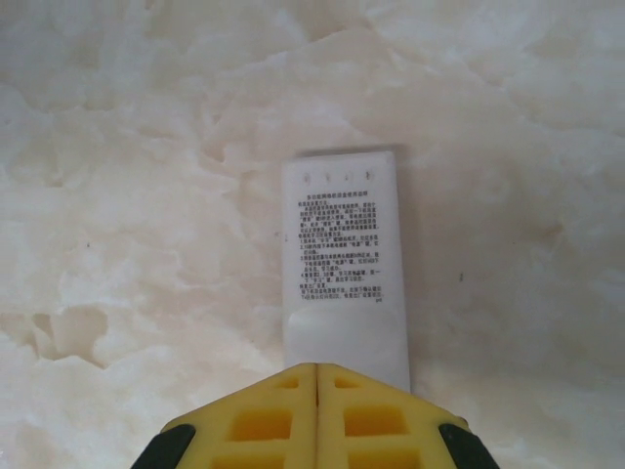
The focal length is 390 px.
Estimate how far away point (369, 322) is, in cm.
14.5
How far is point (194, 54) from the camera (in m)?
0.199
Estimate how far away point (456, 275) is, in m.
0.162
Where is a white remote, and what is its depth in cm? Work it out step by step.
Location: (342, 251)
Edge pixels: (284, 276), (402, 269)
Size in pixels = sqrt((402 - 284)^2 + (276 - 269)^2) = 118 px
Real size: about 4.7 cm
Depth = focal length * real size / size in pixels = 390 * 4.7 / 118 = 15.5 cm
